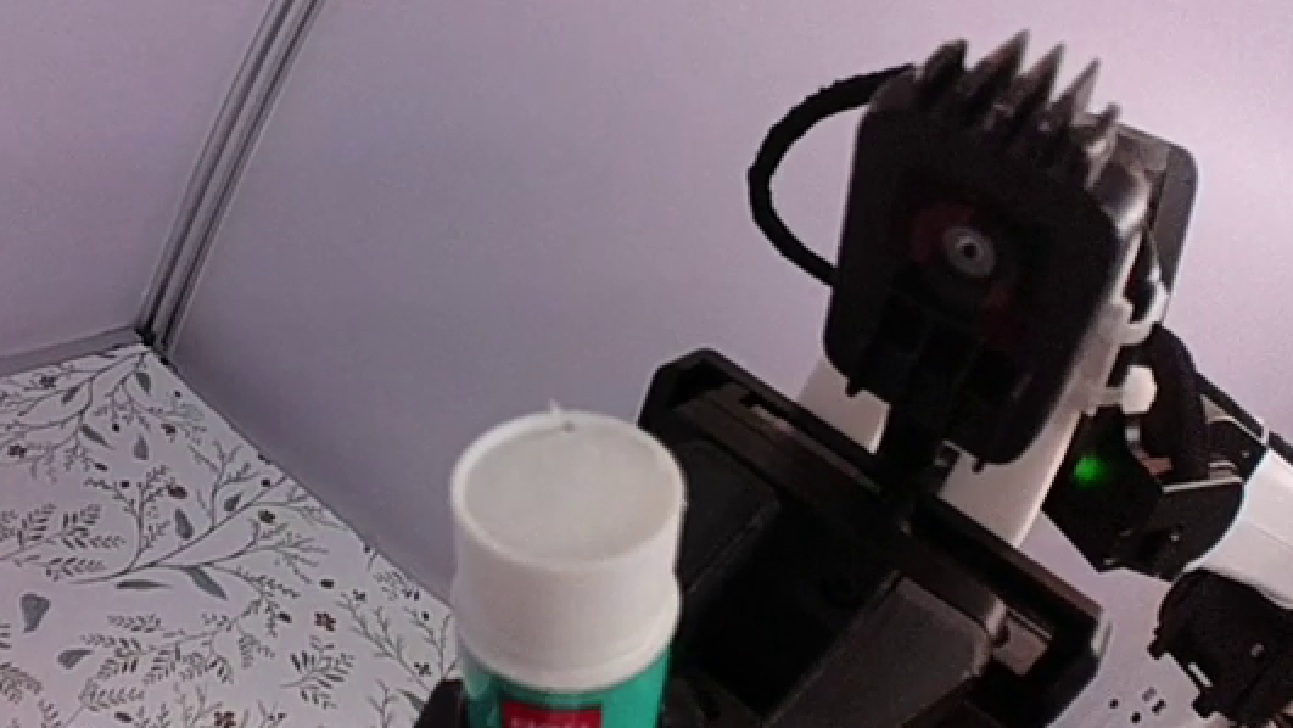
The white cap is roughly 0.016 m across.
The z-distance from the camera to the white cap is 0.061 m.
